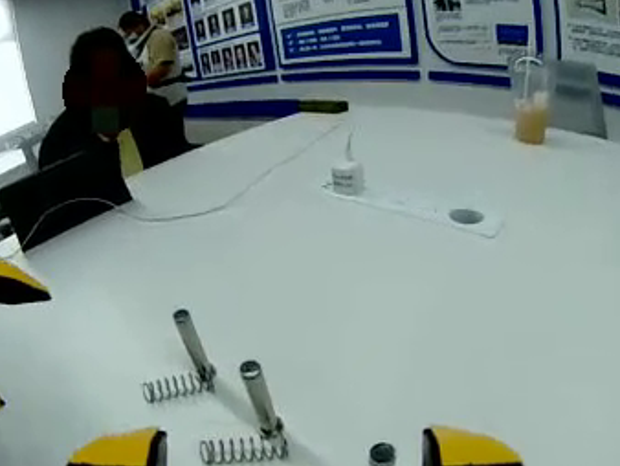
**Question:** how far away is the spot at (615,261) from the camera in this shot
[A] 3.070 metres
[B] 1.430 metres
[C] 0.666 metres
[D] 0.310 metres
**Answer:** [D] 0.310 metres

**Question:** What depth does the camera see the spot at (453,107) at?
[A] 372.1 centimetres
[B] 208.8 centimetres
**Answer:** [B] 208.8 centimetres

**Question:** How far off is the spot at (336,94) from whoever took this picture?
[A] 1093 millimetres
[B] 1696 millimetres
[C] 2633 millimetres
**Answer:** [C] 2633 millimetres

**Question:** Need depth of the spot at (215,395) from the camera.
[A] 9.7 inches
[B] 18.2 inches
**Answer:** [A] 9.7 inches

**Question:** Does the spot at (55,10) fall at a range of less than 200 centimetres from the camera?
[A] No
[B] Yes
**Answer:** [A] No

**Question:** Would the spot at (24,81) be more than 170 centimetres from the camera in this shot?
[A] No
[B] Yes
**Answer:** [B] Yes

